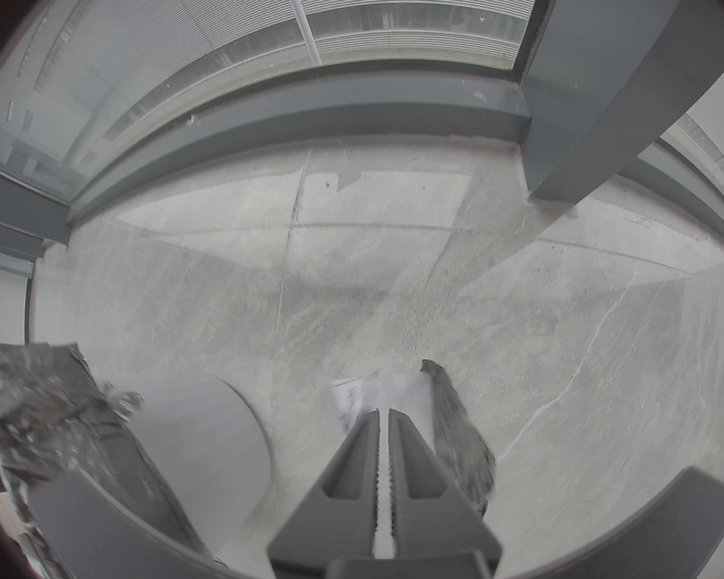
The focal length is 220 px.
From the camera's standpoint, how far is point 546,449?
0.515ft

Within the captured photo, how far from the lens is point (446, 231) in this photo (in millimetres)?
211

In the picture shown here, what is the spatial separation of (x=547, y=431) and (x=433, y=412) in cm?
13.3

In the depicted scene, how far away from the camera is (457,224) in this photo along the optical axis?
0.686ft

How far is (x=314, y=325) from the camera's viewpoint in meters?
0.226

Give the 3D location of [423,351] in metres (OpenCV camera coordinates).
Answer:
(0.058, 0.059, 0.202)

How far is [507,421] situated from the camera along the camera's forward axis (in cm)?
17.3

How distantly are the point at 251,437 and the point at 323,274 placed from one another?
0.612 feet

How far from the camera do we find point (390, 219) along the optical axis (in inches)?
8.76

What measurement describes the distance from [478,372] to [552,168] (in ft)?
0.684

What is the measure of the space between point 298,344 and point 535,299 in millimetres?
247

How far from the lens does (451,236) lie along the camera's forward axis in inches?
8.24

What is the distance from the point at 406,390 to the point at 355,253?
14.2cm

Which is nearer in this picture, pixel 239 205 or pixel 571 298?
pixel 571 298

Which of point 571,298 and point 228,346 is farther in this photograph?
point 228,346

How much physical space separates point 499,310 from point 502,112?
211 millimetres

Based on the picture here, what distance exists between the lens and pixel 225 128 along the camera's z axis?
0.234m

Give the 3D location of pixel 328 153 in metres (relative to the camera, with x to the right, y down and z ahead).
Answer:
(-0.044, -0.166, 0.249)

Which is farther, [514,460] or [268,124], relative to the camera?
[268,124]

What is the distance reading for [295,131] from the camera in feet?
0.802

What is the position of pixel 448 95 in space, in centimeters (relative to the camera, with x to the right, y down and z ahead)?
(8.6, -20.5, 17.9)
